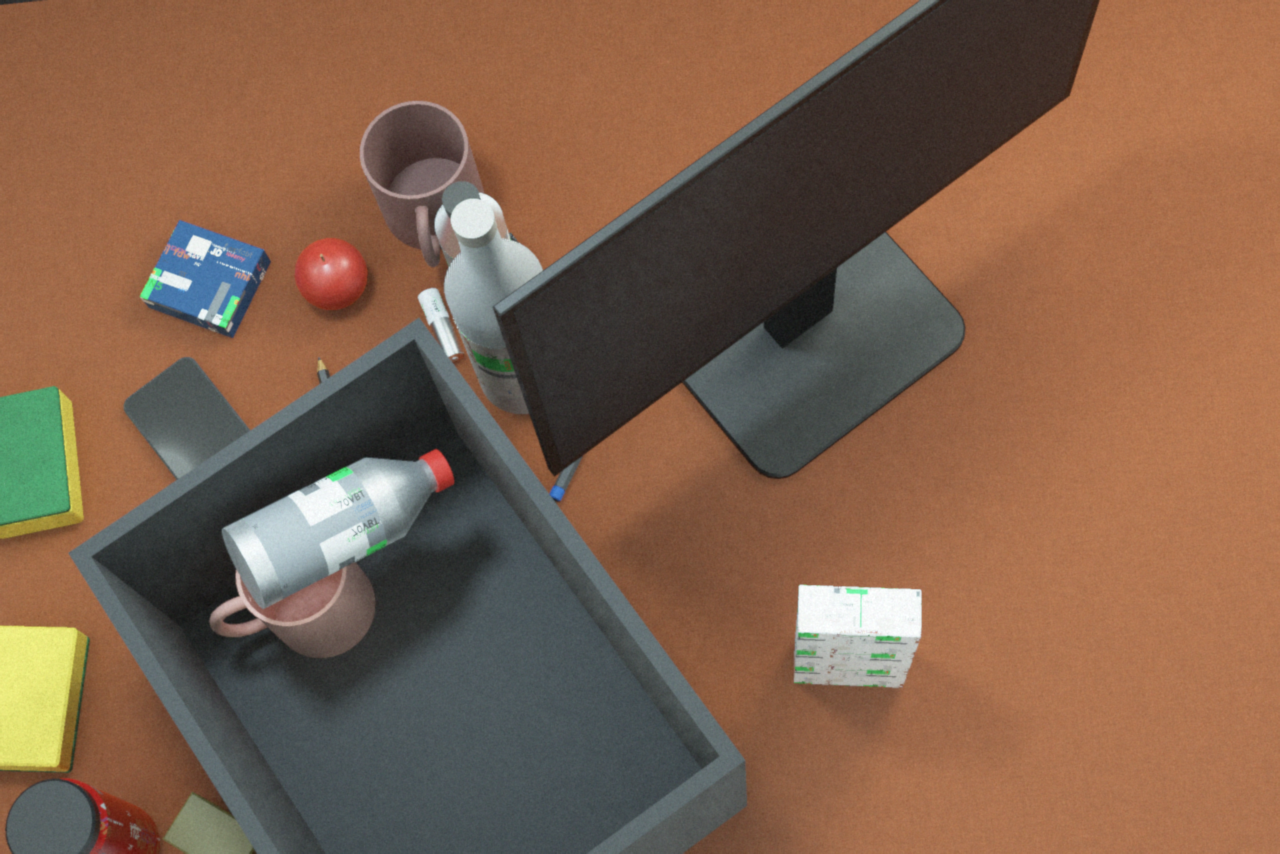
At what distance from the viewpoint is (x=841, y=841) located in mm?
1452

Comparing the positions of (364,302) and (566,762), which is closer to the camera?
(566,762)

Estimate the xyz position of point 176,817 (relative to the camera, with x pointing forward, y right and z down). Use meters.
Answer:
(1.432, -0.353, 0.297)

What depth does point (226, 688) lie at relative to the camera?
4.979ft

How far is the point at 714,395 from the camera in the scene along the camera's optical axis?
1568 mm

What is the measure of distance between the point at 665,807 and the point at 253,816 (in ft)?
0.910

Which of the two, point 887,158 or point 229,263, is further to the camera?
point 229,263

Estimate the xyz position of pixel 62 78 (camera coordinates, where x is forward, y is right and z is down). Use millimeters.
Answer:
(1717, -527, -318)

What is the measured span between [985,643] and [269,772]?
0.573 meters

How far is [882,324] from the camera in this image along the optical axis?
5.183 ft

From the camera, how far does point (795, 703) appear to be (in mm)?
1489

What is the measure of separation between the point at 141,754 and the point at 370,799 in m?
0.191

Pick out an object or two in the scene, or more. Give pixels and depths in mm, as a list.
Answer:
- battery (441, 324): 1595 mm
- monitor (790, 244): 1357 mm

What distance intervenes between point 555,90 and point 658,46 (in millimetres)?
101

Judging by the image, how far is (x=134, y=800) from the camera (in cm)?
149.5

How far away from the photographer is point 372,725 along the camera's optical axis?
1501 millimetres

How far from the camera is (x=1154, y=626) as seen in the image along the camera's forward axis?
1492mm

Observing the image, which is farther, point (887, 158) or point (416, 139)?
point (416, 139)
